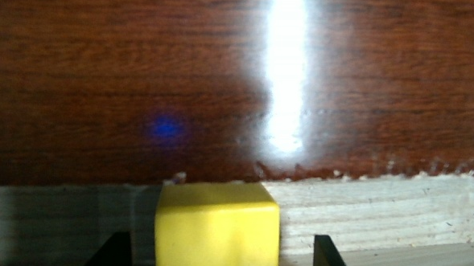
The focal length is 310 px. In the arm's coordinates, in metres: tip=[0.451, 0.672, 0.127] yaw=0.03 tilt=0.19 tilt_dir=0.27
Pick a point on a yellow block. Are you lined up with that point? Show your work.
Yellow block: pixel (215, 249)
Going straight down, the gripper lands at: (225, 242)
Gap right in the image ≈ -0.008 m
Gap up in the image ≈ 0.014 m, ignoring height (the point only appears below the landing spot because of the viewpoint)
Image right, in the arm's axes = (cos(yaw), sin(yaw)) = (cos(0.03), sin(0.03)) = (1.000, 0.030)
Image up, in the arm's axes = (-sin(yaw), cos(yaw)) = (-0.030, 1.000)
Move = gap right × image right + gap up × image up = -0.008 × (1.000, 0.030) + 0.014 × (-0.030, 1.000) = (-0.008, 0.014) m
Goal = tip + move = (0.451, 0.672) + (-0.008, 0.014) = (0.443, 0.686) m
Distance to move = √((-0.008)² + 0.014²) = 0.016 m
Lined up (within 0.02 m)? 0.016 < 0.02, so yes
